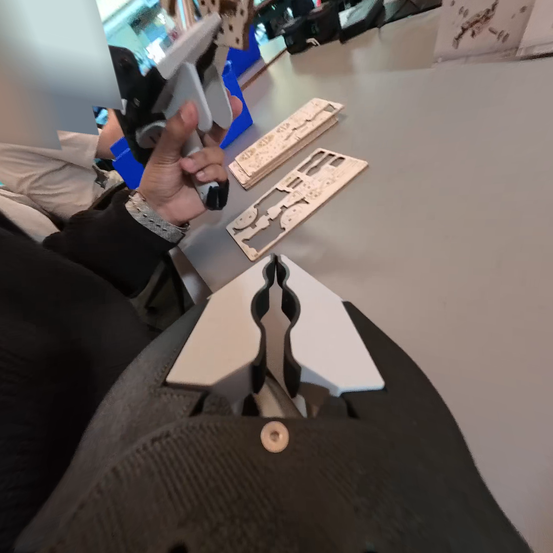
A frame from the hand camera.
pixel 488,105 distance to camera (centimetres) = 22.1
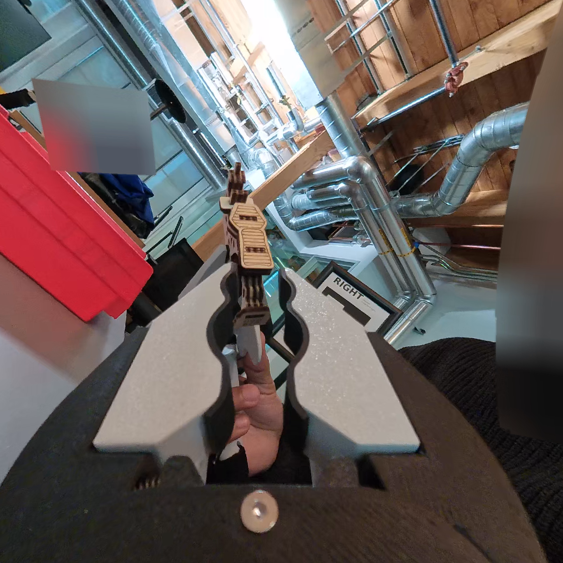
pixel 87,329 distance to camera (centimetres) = 35.4
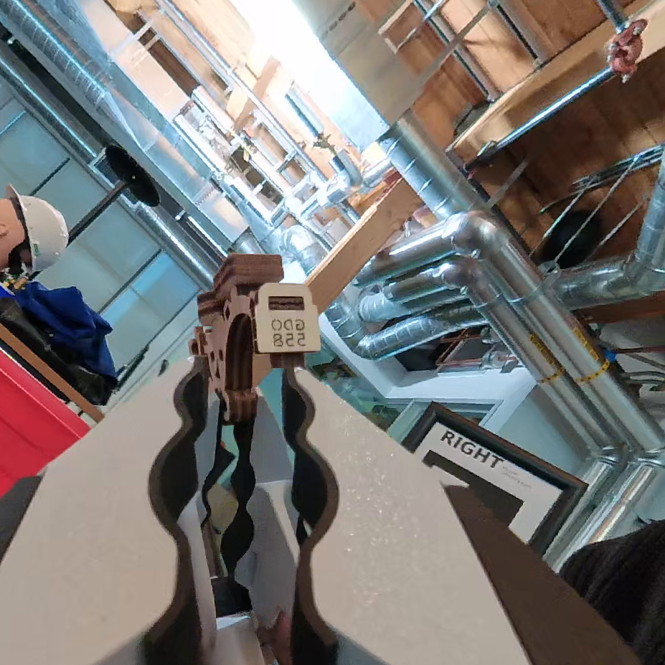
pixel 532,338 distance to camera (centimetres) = 307.4
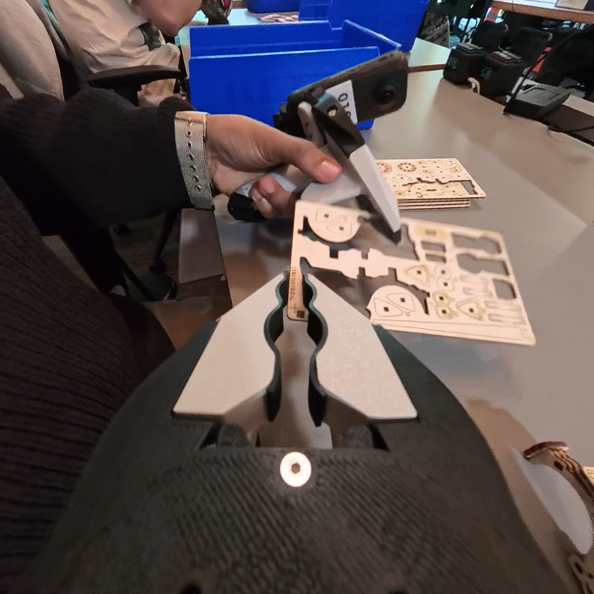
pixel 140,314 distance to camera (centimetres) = 26.5
